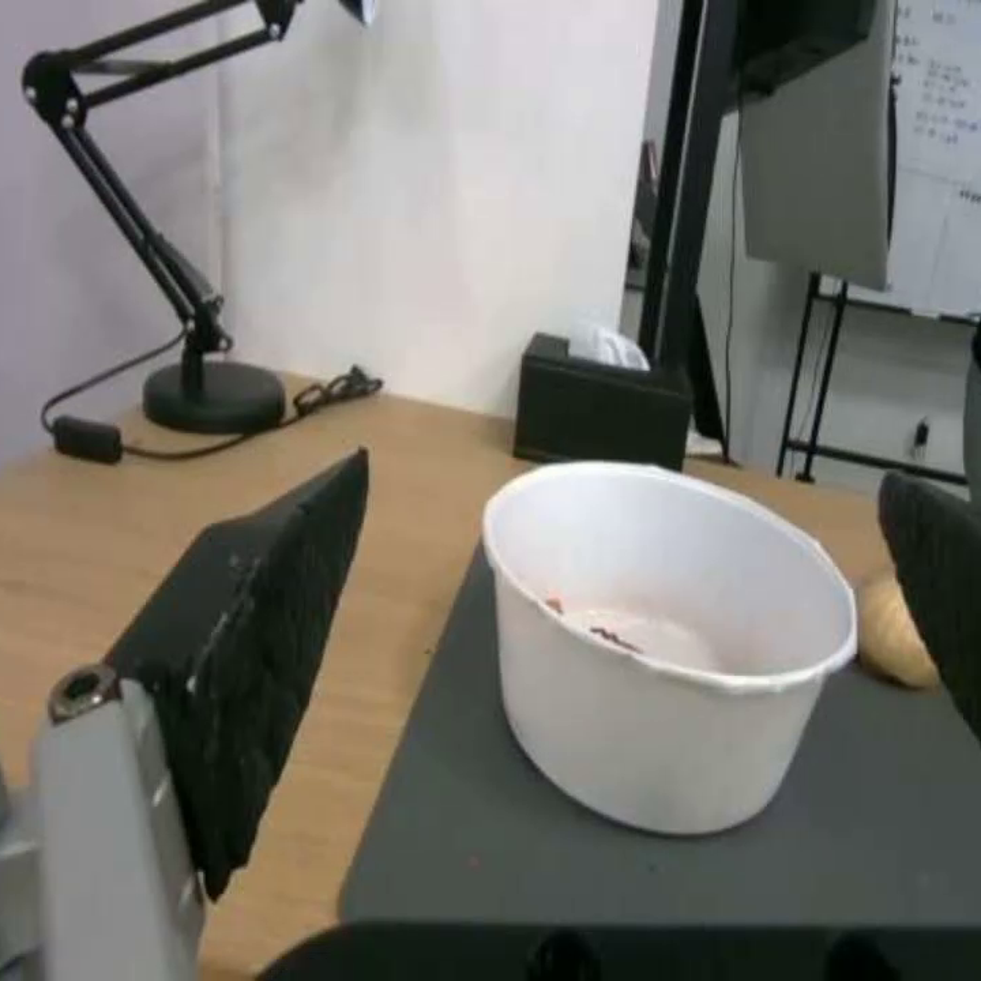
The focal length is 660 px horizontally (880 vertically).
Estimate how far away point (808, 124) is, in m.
1.68
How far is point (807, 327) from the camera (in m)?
2.62
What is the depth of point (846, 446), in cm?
292.1
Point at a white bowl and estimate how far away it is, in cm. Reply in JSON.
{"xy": [673, 733], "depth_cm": 31.7}
